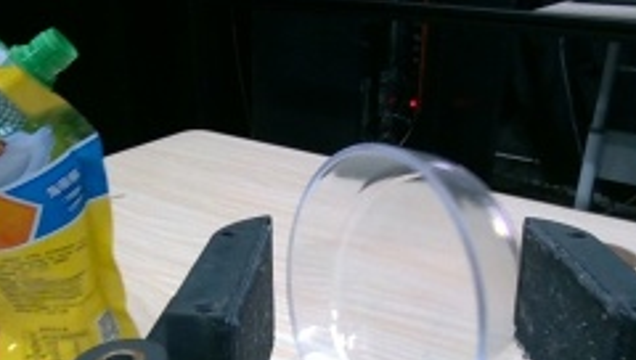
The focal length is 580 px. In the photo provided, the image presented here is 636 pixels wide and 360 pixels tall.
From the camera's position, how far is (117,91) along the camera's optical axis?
5.271 ft

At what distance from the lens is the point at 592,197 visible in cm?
171.9

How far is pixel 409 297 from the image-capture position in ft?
0.507

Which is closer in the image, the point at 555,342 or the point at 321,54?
the point at 555,342

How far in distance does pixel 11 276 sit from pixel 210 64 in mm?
1341

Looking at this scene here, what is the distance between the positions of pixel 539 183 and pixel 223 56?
1.194 m

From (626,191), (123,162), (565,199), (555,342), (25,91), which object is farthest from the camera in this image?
(565,199)

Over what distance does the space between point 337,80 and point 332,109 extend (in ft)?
0.313

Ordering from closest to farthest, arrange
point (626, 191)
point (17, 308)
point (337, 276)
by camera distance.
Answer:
point (337, 276) → point (17, 308) → point (626, 191)

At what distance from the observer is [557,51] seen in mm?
1870

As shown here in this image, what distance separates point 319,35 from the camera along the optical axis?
1752mm

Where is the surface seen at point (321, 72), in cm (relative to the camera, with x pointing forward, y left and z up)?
(179.8, -1.5, 32.6)

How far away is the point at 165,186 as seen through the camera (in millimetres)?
600

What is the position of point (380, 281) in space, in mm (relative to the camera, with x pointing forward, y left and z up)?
(163, -18, -29)

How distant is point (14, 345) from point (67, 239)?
0.233 feet

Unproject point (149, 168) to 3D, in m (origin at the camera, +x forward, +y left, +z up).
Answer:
(0.655, 0.186, 0.012)

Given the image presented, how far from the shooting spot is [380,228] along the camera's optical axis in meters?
0.161

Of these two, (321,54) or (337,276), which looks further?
(321,54)

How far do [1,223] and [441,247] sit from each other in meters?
0.213

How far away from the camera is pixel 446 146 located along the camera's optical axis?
2.134 m

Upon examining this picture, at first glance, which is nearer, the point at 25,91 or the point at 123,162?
the point at 25,91

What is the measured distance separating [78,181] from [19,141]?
31 millimetres

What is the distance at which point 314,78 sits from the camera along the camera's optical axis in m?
1.804
